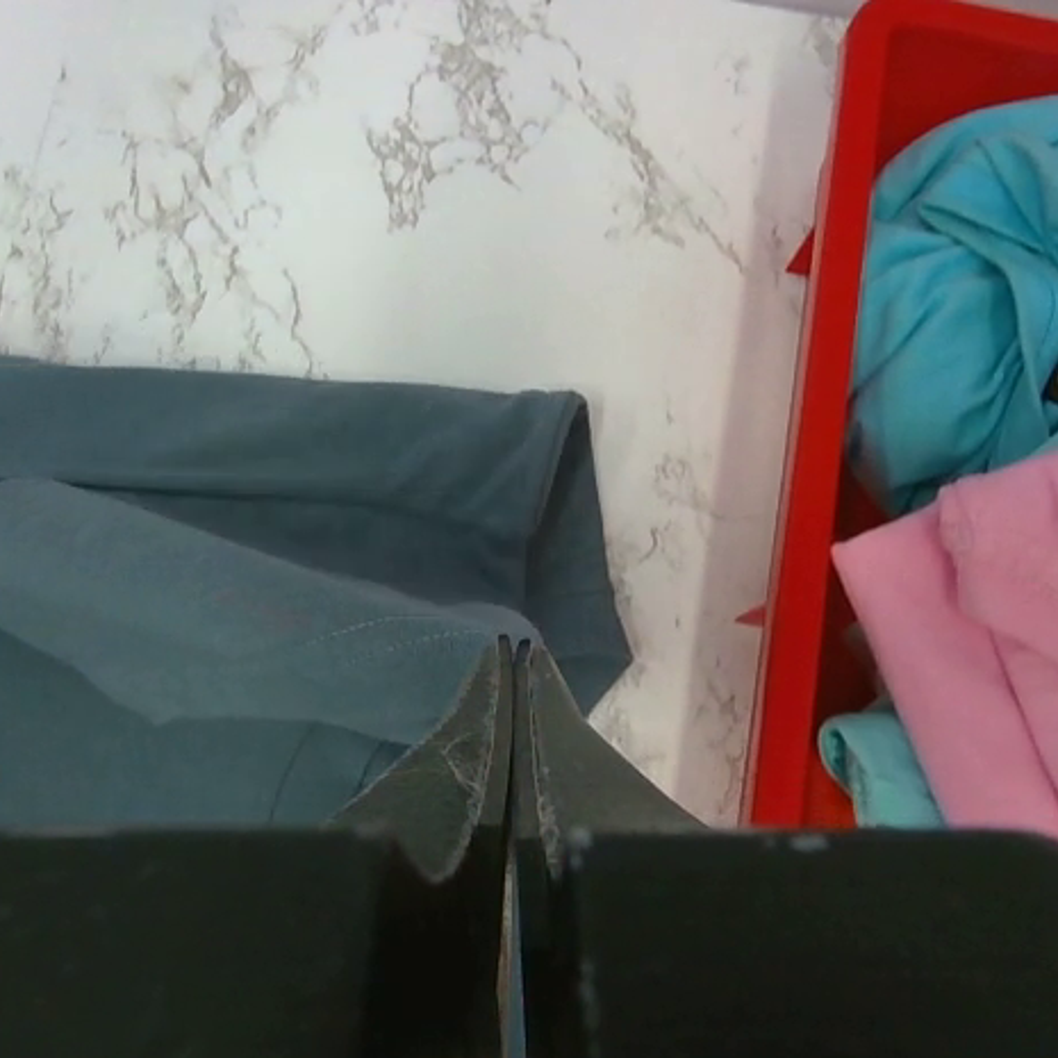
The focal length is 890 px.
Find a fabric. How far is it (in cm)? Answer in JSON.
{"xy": [865, 749], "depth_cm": 25.9}
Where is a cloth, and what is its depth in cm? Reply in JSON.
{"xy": [112, 597], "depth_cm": 27.0}
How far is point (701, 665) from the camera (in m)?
0.33
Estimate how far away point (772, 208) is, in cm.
37.4
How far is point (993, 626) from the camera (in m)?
0.24
